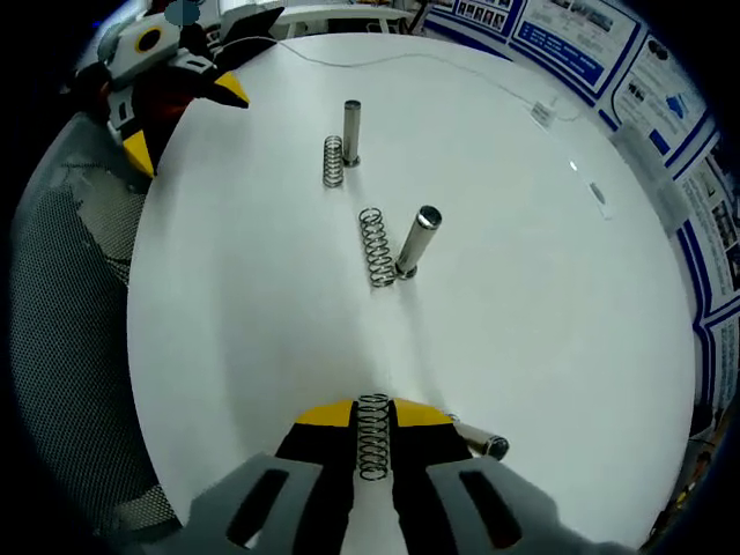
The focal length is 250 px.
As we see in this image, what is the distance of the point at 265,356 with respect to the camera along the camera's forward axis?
0.133 m

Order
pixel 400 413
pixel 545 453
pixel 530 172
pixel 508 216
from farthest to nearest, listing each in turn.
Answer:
1. pixel 530 172
2. pixel 508 216
3. pixel 545 453
4. pixel 400 413

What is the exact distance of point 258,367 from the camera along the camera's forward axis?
130 millimetres

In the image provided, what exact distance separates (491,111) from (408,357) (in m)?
0.366

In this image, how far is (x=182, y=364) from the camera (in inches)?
4.77

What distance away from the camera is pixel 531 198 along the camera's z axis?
20.5 centimetres

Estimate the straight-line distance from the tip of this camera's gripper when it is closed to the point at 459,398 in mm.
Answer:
51

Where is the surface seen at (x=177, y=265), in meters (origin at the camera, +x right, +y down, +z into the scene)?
(-0.155, -0.015, 0.144)

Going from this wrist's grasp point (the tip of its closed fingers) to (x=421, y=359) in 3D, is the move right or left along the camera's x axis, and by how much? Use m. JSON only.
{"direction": "right", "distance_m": 0.024}

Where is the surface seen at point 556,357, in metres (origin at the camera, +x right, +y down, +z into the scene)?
(0.147, 0.059, 0.150)

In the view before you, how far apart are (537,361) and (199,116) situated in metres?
0.484

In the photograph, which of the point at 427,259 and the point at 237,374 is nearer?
the point at 237,374

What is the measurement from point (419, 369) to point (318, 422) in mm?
78

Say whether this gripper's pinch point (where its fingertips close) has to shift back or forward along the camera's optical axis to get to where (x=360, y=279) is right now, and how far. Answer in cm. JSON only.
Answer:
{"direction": "forward", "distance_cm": 3.0}

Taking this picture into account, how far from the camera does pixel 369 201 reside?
0.177 m

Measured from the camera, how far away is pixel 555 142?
27.4 centimetres

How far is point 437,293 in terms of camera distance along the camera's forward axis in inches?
6.21

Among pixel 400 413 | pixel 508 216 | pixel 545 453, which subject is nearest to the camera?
pixel 400 413

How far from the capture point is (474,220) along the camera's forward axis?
0.600 feet

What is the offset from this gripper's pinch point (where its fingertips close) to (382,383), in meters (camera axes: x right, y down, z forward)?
(0.000, -0.004, 0.009)

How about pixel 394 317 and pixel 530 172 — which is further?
pixel 530 172

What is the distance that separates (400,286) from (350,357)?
0.181ft

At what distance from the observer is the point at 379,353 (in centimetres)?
14.1

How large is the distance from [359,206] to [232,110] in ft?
0.816

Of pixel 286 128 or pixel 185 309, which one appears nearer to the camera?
pixel 185 309

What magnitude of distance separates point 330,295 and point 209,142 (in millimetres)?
234

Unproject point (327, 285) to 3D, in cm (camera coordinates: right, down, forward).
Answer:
(-3.0, 0.0, 15.2)
